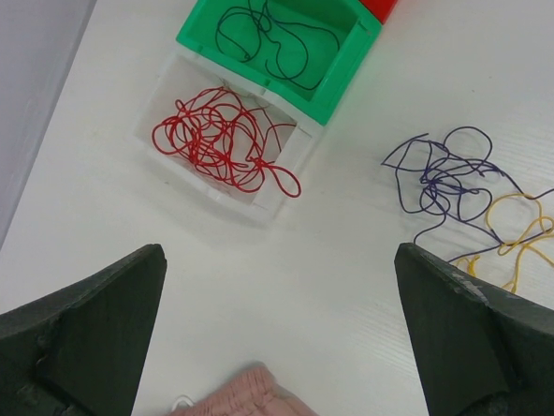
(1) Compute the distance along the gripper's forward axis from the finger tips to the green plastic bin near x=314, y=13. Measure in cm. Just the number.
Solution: 36.5
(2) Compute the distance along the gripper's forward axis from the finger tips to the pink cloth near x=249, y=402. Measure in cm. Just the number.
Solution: 2.2
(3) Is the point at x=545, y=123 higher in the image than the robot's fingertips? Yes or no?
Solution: Yes
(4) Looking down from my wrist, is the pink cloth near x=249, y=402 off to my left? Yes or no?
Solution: Yes
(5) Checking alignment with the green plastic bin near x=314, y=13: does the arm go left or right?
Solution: right
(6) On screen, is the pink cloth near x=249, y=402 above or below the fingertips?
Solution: Below
